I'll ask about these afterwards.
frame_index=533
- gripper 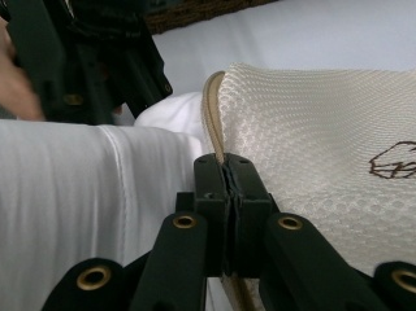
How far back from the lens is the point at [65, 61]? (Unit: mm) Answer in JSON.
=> {"estimate_mm": 128}
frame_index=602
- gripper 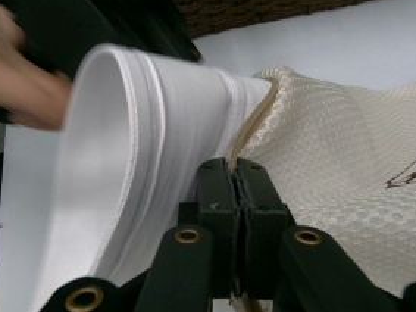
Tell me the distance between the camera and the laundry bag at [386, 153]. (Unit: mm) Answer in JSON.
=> {"estimate_mm": 234}
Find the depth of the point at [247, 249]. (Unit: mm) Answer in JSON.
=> {"estimate_mm": 80}
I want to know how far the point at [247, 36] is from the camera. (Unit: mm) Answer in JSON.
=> {"estimate_mm": 324}
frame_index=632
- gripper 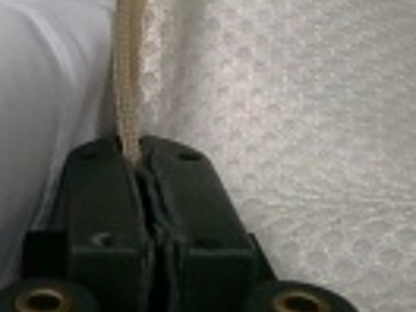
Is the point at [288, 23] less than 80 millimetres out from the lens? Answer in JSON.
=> {"estimate": false}
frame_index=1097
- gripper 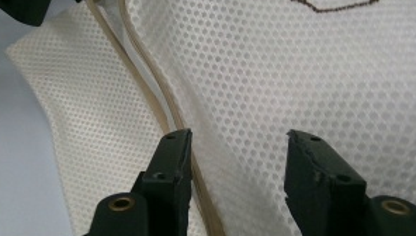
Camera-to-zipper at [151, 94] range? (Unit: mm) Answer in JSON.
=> {"estimate_mm": 222}
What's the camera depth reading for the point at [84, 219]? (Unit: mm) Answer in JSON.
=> {"estimate_mm": 196}
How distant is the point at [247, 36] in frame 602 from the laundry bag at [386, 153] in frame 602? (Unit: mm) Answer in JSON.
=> {"estimate_mm": 173}
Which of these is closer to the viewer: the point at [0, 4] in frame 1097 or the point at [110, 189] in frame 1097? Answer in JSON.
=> {"estimate": "point at [0, 4] in frame 1097"}
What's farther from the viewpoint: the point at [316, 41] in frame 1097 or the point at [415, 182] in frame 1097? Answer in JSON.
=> {"estimate": "point at [316, 41] in frame 1097"}
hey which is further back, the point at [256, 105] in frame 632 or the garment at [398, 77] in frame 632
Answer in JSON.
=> {"estimate": "garment at [398, 77] in frame 632"}
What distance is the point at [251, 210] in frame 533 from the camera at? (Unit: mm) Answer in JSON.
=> {"estimate_mm": 80}
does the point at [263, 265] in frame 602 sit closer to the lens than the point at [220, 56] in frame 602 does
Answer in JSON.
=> {"estimate": true}
